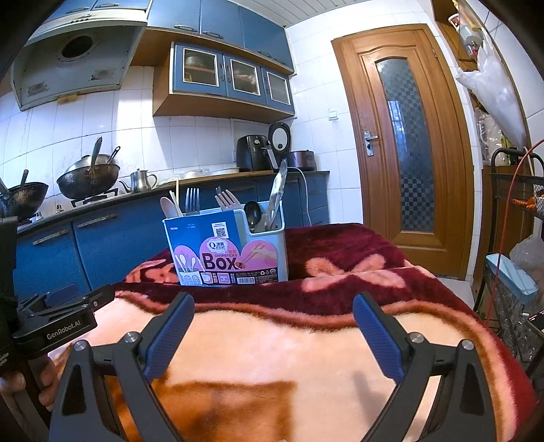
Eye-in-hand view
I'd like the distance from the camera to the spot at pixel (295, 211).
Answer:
Looks like 131.0 cm.
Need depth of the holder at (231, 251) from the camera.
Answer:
Roughly 28.8 cm.
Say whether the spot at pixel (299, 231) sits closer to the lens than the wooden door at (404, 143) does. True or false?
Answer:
True
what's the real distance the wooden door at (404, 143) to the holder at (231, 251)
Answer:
The distance is about 141.4 cm.
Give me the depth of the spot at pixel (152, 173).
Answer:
Estimated at 107.5 cm.
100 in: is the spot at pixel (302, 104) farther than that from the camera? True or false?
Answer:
False
